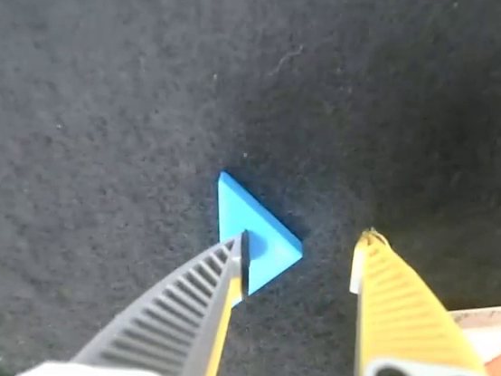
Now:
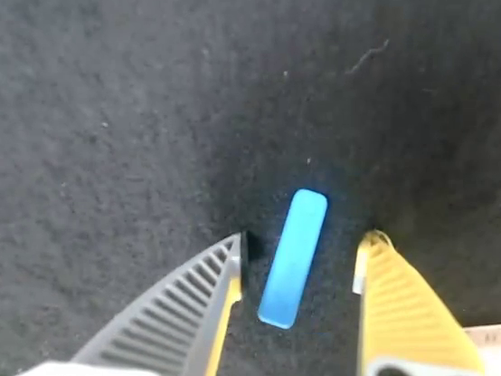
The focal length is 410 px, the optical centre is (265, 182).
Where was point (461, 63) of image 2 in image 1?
[375, 63]
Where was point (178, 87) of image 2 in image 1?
[122, 90]
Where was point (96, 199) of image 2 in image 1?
[57, 195]
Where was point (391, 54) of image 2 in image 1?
[310, 56]
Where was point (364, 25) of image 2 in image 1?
[283, 31]
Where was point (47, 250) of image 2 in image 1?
[16, 243]
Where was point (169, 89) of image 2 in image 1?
[114, 92]
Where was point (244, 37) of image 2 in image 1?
[177, 44]
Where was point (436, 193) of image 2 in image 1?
[368, 184]
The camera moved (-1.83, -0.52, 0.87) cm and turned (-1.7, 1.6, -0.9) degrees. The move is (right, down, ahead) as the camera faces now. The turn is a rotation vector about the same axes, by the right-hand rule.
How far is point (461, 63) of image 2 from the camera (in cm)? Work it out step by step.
Match in image 1: (375, 63)
Lens distortion: small
With the camera's turn undone = (375, 63) rotated by (1.7, -1.6, 0.9) degrees = (366, 52)
Parallax in x = 366 − 461 = -95 px
Pixels from centre = 366 − 265 = 101 px
Depth = (focal length × move right − pixels from centre × move ahead) / parallax = (410 × (-1.83) − 101 × 0.87) / (-95) = (-750.3 − 87.87) / (-95) = -838.17 / (-95) = 8.8 cm
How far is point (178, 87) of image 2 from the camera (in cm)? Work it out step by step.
Match in image 1: (122, 90)
Lens distortion: small
With the camera's turn undone = (122, 90) rotated by (1.7, -1.6, 0.9) degrees = (110, 74)
Parallax in x = 110 − 178 = -68 px
Pixels from centre = 110 − 265 = -155 px
Depth = (focal length × move right − pixels from centre × move ahead) / parallax = (410 × (-1.83) − (-155) × 0.87) / (-68) = (-750.3 − (-134.85)) / (-68) = -615.45 / (-68) = 9.1 cm
